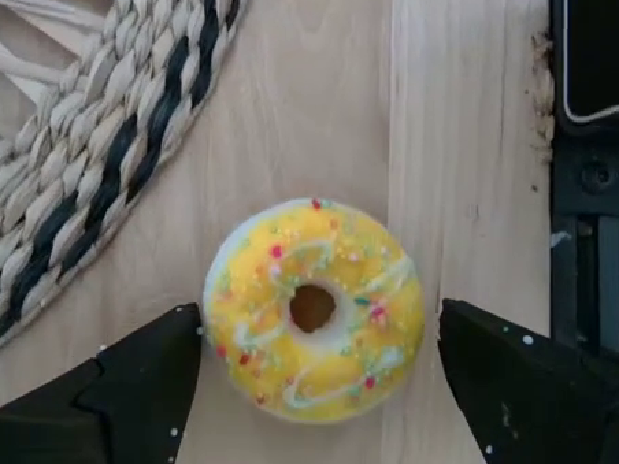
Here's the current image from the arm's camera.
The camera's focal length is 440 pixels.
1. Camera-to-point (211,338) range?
8.3 centimeters
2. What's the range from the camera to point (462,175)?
10.0 centimeters
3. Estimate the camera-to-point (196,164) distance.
9.2 centimeters
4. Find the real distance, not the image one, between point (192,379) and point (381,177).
6.0 centimeters
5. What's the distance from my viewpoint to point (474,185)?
10.0 centimeters
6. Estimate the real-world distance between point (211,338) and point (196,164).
3.6 centimeters
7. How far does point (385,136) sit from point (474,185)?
2.3 centimeters
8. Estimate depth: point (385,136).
9.7 centimeters
